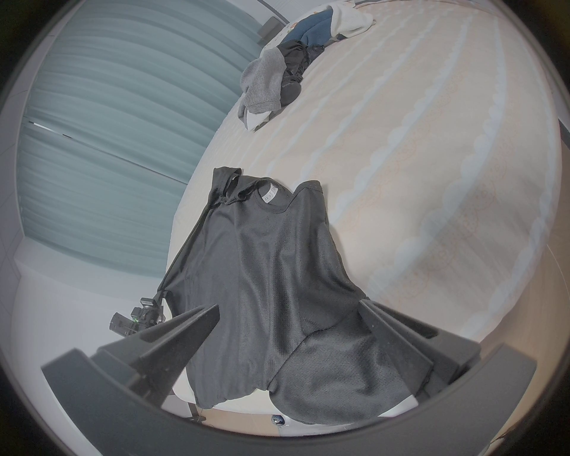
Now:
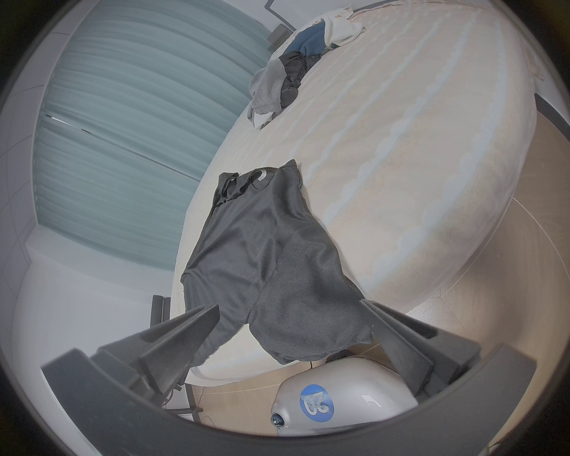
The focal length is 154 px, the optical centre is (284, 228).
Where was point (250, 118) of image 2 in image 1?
[241, 118]
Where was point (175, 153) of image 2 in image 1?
[162, 157]
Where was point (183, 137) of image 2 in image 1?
[170, 139]
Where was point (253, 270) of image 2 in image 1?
[264, 332]
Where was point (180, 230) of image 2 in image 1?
[171, 237]
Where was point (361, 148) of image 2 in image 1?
[420, 182]
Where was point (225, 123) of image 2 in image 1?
[215, 123]
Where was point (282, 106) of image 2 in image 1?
[282, 104]
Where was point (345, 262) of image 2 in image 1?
hidden
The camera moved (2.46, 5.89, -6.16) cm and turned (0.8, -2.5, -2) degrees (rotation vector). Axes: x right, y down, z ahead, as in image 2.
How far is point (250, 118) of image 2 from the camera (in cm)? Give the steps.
Match in image 1: (241, 118)
Lens distortion: too large to triangulate
Depth by eye ≈ 49.0 cm
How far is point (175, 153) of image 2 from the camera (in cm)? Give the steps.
Match in image 1: (162, 157)
Lens distortion: too large to triangulate
Depth by eye ≈ 124.4 cm
